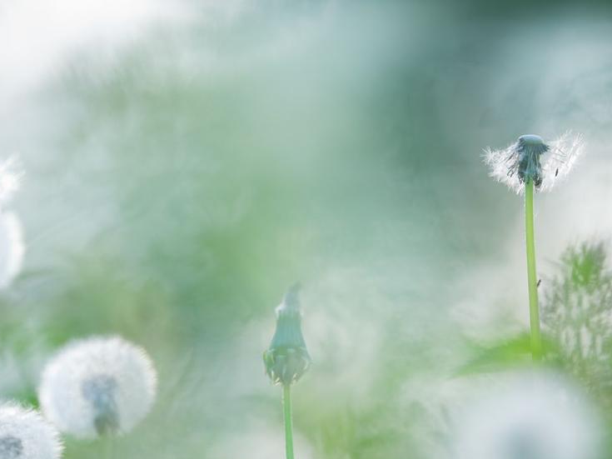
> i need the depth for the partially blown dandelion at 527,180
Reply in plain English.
Looks like 429 mm.
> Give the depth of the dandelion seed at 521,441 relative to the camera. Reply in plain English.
Somewhere near 461 mm.
